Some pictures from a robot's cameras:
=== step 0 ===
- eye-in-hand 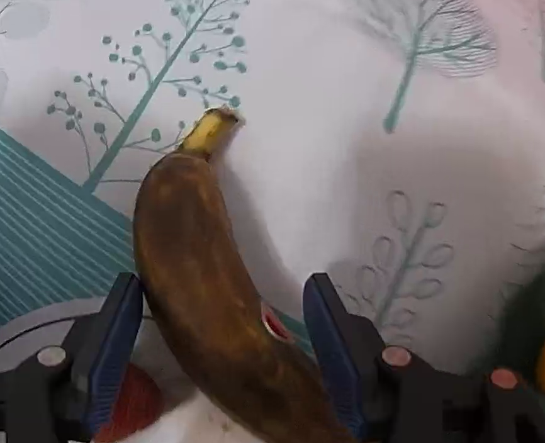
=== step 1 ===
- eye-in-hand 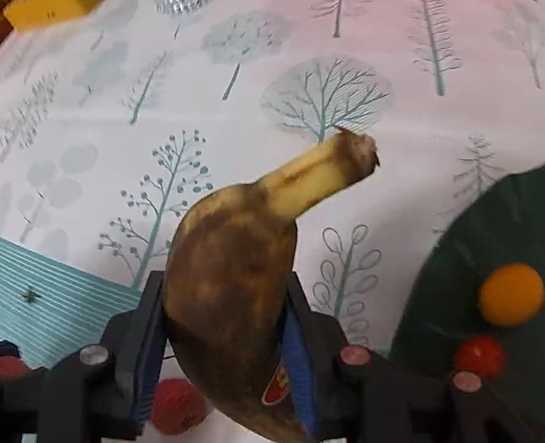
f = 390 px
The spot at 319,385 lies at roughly 7.5 cm from the camera.
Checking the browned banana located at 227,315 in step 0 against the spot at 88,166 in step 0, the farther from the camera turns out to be the spot at 88,166 in step 0.
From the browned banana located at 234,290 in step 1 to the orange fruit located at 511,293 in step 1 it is 14.6 cm.
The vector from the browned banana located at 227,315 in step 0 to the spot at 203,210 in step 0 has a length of 3.4 cm.
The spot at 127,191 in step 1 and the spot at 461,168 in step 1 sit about 23.8 cm from each other.
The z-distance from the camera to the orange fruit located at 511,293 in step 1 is 16.2 cm.
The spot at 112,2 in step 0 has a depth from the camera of 16.6 cm.
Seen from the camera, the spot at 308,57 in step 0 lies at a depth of 16.5 cm.
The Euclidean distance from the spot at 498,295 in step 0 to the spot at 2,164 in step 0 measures 23.1 cm.
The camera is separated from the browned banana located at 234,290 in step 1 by 9.4 cm.
